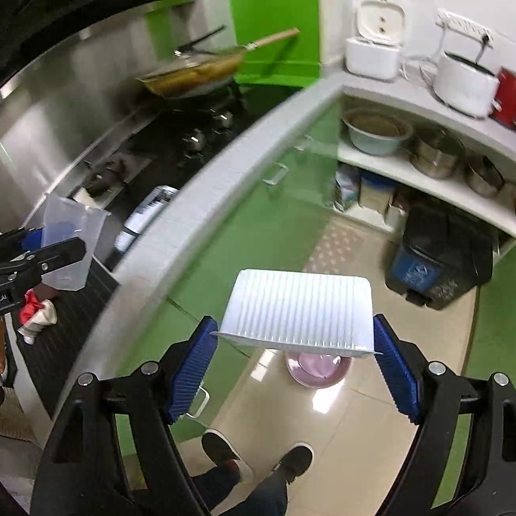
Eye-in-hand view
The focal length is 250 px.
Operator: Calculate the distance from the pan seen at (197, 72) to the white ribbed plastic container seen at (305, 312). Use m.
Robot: 0.620 meters
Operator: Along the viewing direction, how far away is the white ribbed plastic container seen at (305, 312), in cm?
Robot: 10.8 centimeters
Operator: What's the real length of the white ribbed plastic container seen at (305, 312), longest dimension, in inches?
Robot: 2.7 inches
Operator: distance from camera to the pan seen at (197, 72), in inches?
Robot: 17.1 inches
